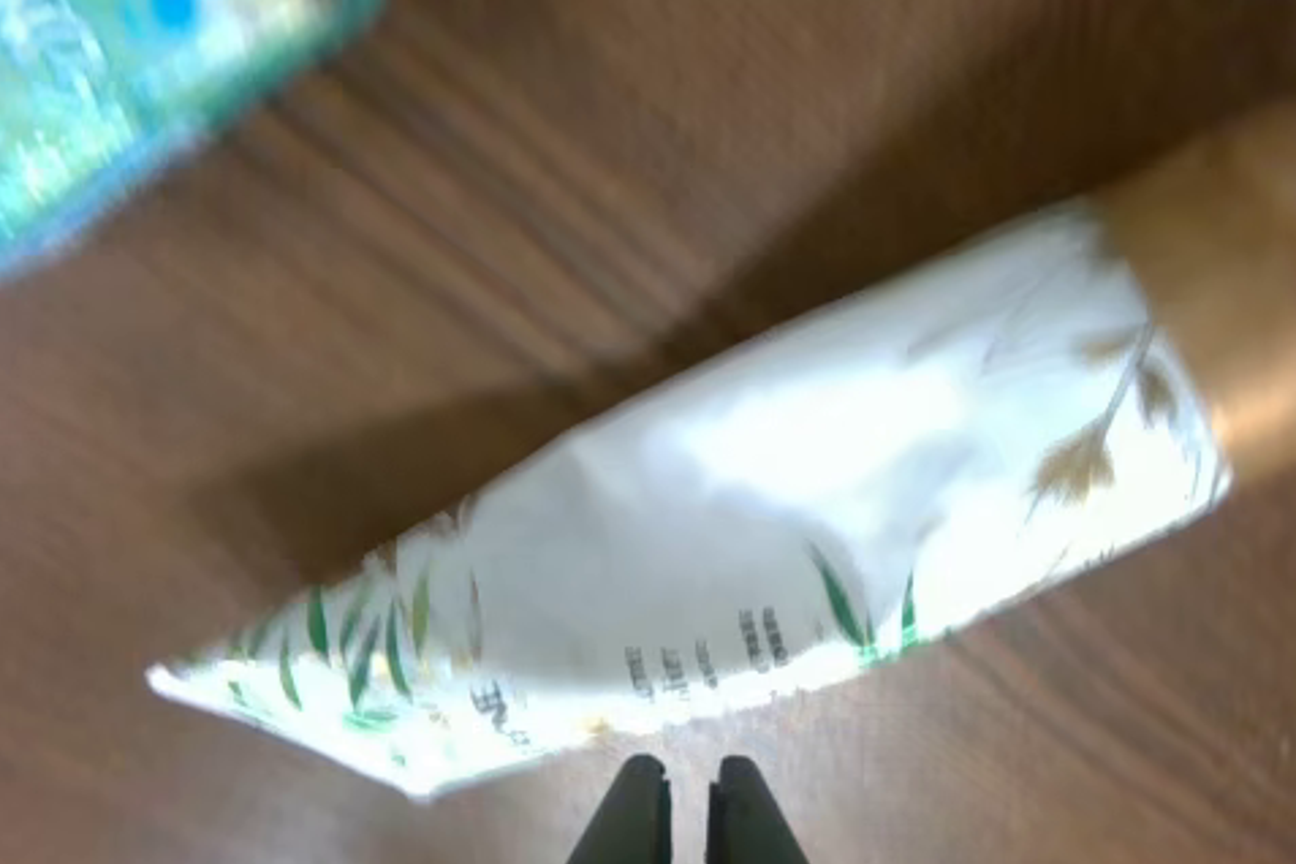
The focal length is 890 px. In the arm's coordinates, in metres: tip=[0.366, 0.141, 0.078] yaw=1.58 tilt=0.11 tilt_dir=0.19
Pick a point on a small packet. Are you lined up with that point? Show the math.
Small packet: pixel (12, 101)
Going straight down, the gripper lands at: (677, 528)
Gap right in the image ≈ -0.084 m
Gap up in the image ≈ 0.064 m
Image right, in the arm's axes = (cos(yaw), sin(yaw)) = (cos(1.58), sin(1.58)) = (-0.009, 1.000)
Image up, in the arm's axes = (-sin(yaw), cos(yaw)) = (-1.000, -0.009)
Move = gap right · image right + gap up · image up = -0.084 · (-0.009, 1.000) + 0.064 · (-1.000, -0.009) = (-0.063, -0.085) m
Target = tip + move = (0.366, 0.141) + (-0.063, -0.085) = (0.303, 0.056) m
Distance to move = √((-0.063)² + (-0.085)²) = 0.106 m
Lined up (within 0.02 m)? 0.106 ≥ 0.02, so no
